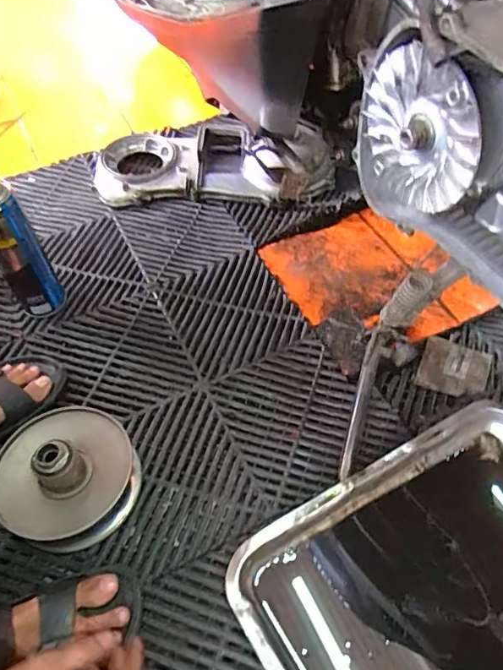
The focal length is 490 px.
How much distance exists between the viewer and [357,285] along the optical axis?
29.49 inches

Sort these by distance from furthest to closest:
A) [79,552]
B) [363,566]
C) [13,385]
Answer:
[363,566]
[13,385]
[79,552]

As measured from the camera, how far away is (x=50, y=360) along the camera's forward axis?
27.28 inches

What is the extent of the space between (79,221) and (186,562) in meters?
0.611

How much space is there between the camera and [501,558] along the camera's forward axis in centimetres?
70.8

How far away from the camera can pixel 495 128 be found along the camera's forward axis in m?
0.428

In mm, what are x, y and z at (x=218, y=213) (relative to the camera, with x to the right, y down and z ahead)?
(-57, -211, 877)

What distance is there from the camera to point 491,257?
44.2cm

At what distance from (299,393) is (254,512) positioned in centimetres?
17.1

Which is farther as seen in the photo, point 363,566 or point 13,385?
point 363,566

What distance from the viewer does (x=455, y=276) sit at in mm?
563

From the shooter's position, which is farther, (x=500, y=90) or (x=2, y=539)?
(x=2, y=539)

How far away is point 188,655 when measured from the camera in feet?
1.580

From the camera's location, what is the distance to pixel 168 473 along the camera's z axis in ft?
1.970

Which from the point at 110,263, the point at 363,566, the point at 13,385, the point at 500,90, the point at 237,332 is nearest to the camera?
the point at 500,90

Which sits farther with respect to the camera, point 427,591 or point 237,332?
point 427,591

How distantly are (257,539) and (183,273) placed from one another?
43.8 centimetres

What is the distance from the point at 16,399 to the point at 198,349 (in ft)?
0.793

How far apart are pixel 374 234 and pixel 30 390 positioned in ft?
1.881

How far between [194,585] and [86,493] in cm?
15.7

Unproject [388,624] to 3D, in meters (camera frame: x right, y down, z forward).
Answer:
(0.321, 0.681, 1.114)

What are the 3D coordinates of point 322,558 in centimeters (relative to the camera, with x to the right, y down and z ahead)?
(16.8, 53.0, 113.8)

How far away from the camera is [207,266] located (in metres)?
0.806
